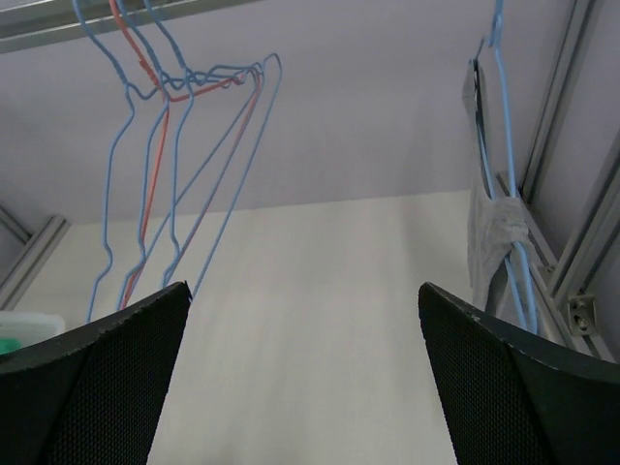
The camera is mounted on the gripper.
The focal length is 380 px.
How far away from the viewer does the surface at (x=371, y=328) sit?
Looks like 60.9 cm.

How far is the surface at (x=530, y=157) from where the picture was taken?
Maybe 72.2 cm.

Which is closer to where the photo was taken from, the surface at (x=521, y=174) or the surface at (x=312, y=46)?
The surface at (x=312, y=46) is closer.

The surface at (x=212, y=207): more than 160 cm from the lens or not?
nope

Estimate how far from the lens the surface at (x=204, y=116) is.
About 70.6 cm from the camera.

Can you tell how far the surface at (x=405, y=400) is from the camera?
Close to 52.3 cm.

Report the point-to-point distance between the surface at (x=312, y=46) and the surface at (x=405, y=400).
roughly 55.1 cm

